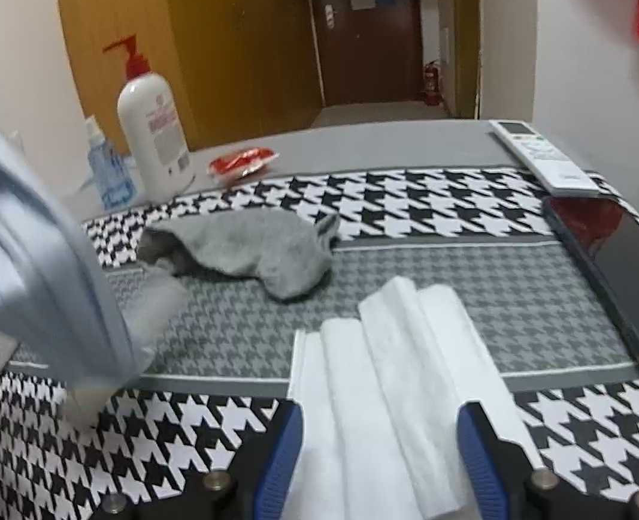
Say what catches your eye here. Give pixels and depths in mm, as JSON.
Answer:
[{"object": "folded white tissue", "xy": [391, 405], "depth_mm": 142}, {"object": "red packet", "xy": [244, 164], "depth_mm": 372}, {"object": "grey sock", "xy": [259, 252], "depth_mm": 242}, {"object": "white remote", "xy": [544, 156], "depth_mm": 287}, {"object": "small blue bottle", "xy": [106, 171], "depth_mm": 414}, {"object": "white pump bottle", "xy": [151, 135], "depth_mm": 351}]

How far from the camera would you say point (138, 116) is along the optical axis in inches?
13.09

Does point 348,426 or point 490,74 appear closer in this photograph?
point 348,426

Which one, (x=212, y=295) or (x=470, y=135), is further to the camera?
(x=470, y=135)

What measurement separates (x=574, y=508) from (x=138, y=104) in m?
0.431

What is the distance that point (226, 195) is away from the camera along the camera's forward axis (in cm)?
36.5

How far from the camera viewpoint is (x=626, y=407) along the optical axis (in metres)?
0.114

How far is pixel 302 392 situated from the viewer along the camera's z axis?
0.527 ft

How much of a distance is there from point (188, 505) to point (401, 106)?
3763mm

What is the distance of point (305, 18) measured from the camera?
9.711 ft

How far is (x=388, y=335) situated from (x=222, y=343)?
0.095 meters

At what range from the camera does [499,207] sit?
0.856 feet

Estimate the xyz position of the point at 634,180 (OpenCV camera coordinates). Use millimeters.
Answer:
(1210, -380, 1034)

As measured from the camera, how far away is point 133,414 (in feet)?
0.562

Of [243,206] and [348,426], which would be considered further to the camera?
[243,206]

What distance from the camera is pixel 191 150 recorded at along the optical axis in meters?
1.473

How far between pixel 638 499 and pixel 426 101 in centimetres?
375.6

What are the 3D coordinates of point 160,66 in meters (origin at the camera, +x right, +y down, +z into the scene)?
(-0.671, -0.799, 1.247)
